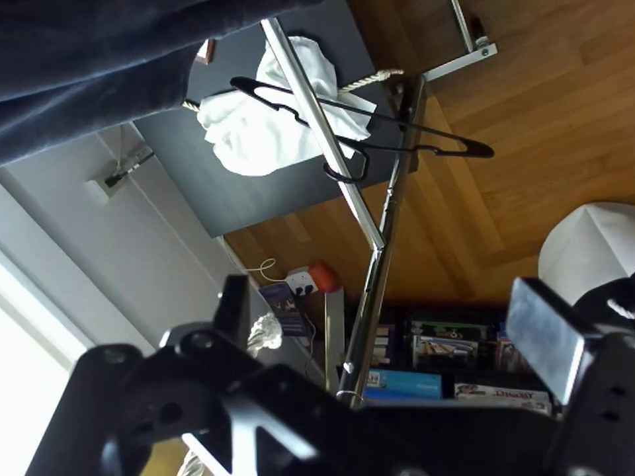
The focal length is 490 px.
Input: Compute the depth difference, the white cloth at (264,135) minus the bottom railing at (317,112). Give it in centimetres.
Output: 37.3 centimeters.
Input: Give me the depth of the chrome post at (366,317). Give it in centimetres.
Output: 52.1 centimeters.
Input: For this image, determine the depth of point (357,240). Give it in centimetres.
Output: 172.1 centimeters.
Input: How far does the camera sit from point (619,58) in centimetres?
Output: 124.0 centimeters.
Input: Distance of the chrome post at (366,317) relative to the white cloth at (264,135) in centimetres?
Output: 49.8 centimeters.
Input: What's the camera's distance to point (47,278) in centimetres?
Output: 114.7 centimeters.
Input: hey which is further back, point (313,110) or point (488,110)
Output: Point (488,110).
Input: What is the depth value of point (482,20) in centimetres?
Output: 124.4 centimeters.
